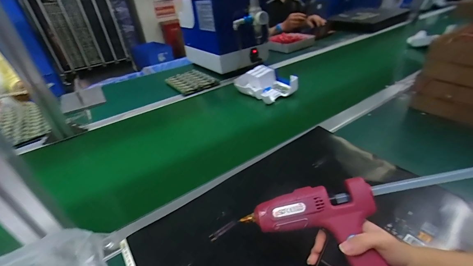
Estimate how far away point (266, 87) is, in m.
0.745
